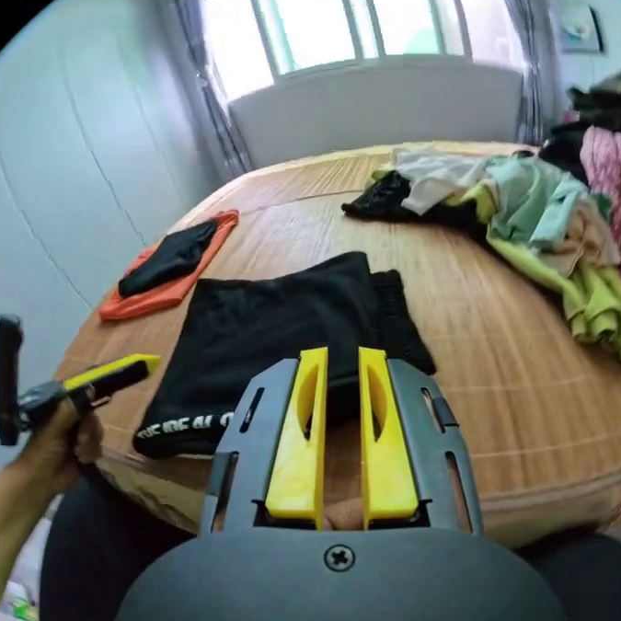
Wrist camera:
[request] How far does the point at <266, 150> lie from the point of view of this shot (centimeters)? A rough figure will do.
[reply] About 212 centimeters.
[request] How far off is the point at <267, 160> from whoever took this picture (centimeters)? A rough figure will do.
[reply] About 218 centimeters.
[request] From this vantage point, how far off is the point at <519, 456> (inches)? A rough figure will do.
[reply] About 6 inches.
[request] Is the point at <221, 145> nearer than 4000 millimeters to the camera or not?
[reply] Yes.
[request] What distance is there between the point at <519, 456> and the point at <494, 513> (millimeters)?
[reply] About 57 millimeters.
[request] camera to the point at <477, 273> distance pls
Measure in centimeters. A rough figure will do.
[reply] About 35 centimeters.
